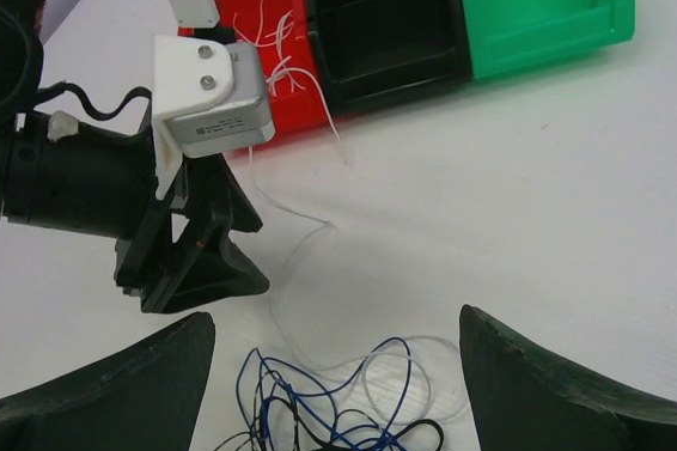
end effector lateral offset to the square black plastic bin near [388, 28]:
0.043 meters to the right
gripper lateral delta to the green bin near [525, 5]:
0.164 meters to the right
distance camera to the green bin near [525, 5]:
0.422 meters
